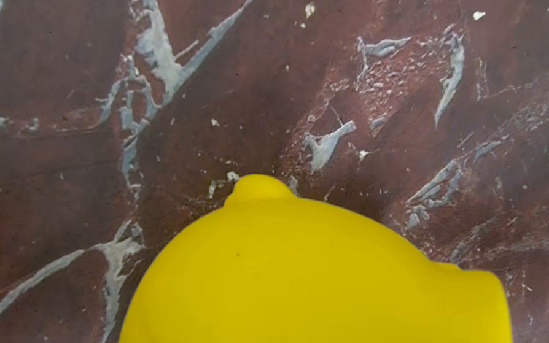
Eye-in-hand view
Depth to the point at 403,5, please. Round it. Answer: 0.17 metres
Measure how far the point at 80,224 and the point at 541,218 are from each other. Round it. Answer: 0.20 metres
How far are the point at 403,5 and the point at 89,268 from each other? Round it. Answer: 0.16 metres
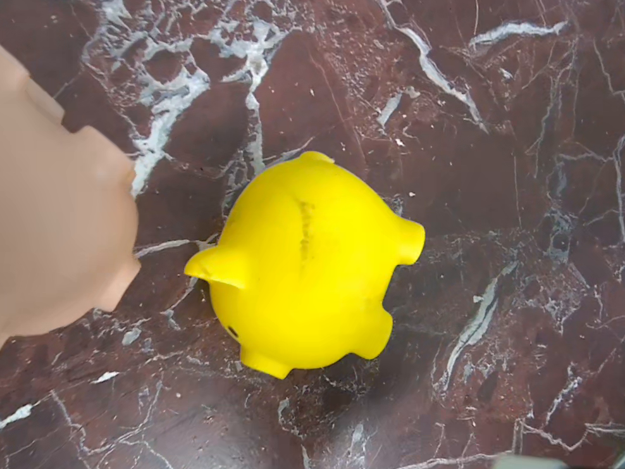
Depth to the point at 142,436, please. Round it. Answer: 0.25 metres
Measure how far the point at 424,362 and the point at 153,447 are from each other. Round it. Answer: 0.22 metres
How far are the point at 465,412 and the point at 142,436 from each other? Round it. Answer: 0.26 metres
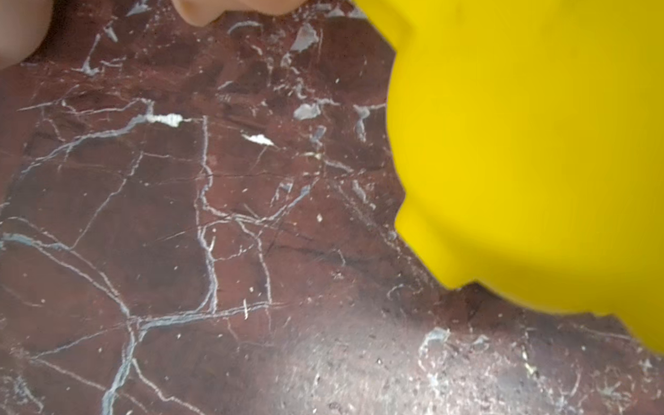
Depth to the point at 256,172, please. Round it. Answer: 0.19 metres
Measure how far the point at 44,222 and the point at 468,91 are from each other. Round it. Answer: 0.25 metres
How far are the point at 267,226 and the point at 44,15 from each other? Round it. Answer: 0.15 metres
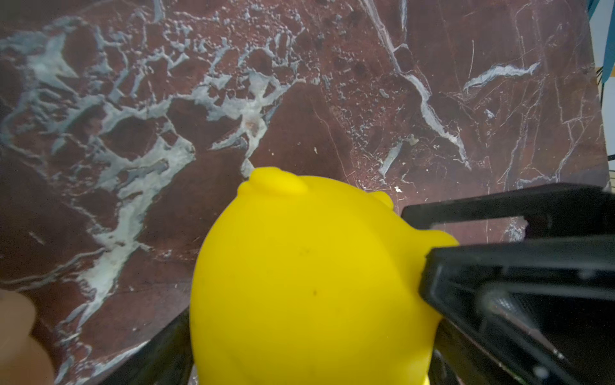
Depth to the point at 122,72, please. Round it. Answer: 0.12 metres
Measure how far the point at 430,156 and the point at 430,254 are from each other. Round it. Answer: 0.17 metres
How far are the point at 442,107 and the point at 140,45 from each other? Round it. Answer: 0.23 metres
